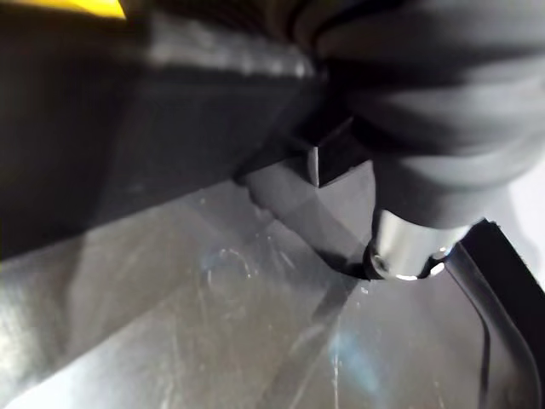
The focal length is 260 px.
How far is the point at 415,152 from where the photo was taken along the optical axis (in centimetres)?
6.4

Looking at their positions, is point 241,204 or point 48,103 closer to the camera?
point 48,103

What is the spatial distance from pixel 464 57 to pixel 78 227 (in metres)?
0.14

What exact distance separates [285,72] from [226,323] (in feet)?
0.28

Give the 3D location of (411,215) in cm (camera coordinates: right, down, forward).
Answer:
(4.2, 0.1, 8.2)

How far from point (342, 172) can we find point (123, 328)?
0.362ft

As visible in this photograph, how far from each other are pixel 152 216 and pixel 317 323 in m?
0.09

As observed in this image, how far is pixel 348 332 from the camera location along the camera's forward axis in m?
0.13

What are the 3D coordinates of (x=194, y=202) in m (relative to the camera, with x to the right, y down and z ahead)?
(-0.035, -0.004, 0.105)

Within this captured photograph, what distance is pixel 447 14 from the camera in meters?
0.08

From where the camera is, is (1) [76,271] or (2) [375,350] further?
(2) [375,350]

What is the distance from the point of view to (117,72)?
0.07m

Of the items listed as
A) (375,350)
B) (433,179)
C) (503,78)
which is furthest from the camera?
(375,350)

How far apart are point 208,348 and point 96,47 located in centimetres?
9.5

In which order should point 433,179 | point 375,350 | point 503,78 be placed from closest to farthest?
1. point 433,179
2. point 503,78
3. point 375,350

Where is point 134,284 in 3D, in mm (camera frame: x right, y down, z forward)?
(-46, 23, 81)

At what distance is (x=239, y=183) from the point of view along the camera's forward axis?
0.396 ft

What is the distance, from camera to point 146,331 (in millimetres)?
78

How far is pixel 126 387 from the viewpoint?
0.227 ft

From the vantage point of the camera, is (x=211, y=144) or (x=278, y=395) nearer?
(x=211, y=144)

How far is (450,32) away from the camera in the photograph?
8.3 cm

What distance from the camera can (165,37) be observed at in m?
0.05
